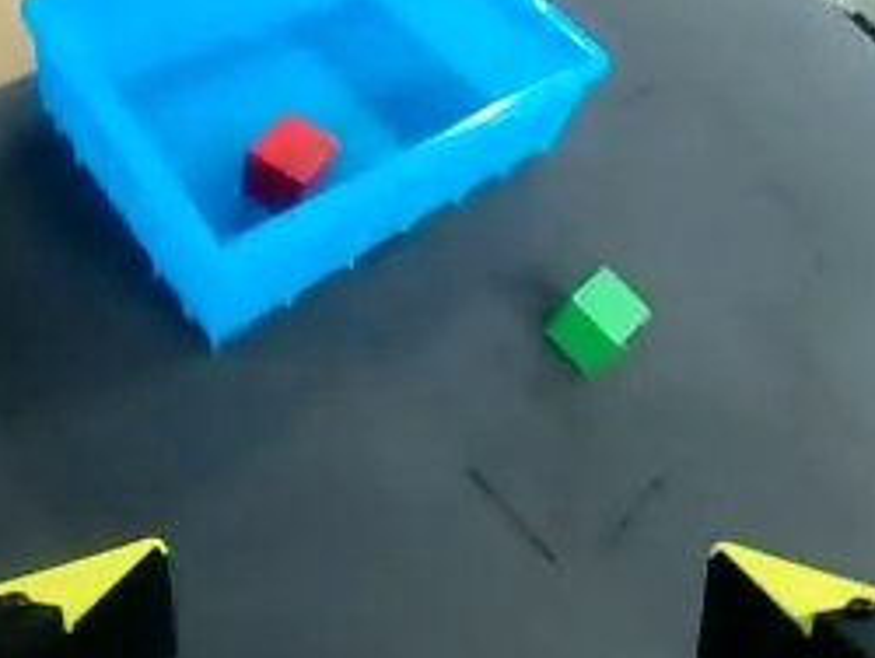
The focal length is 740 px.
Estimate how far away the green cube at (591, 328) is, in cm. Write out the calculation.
Physical size ≈ 4.2 cm
Opposite edges: (564, 356), (631, 289)
Apparent size = √((631 - 564)² + (356 - 289)²) = 95 px
Depth = focal length × physical size / apparent size = 740 × 4.2 / 95 = 32.7 cm
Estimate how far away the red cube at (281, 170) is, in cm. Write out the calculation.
Physical size ≈ 4.1 cm
Opposite edges: (261, 201), (314, 122)
Apparent size = √((314 - 261)² + (201 - 122)²) = 95 px
Depth = focal length × physical size / apparent size = 740 × 4.1 / 95 = 31.9 cm
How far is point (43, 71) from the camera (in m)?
0.282
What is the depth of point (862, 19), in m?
2.412
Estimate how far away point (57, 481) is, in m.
0.237
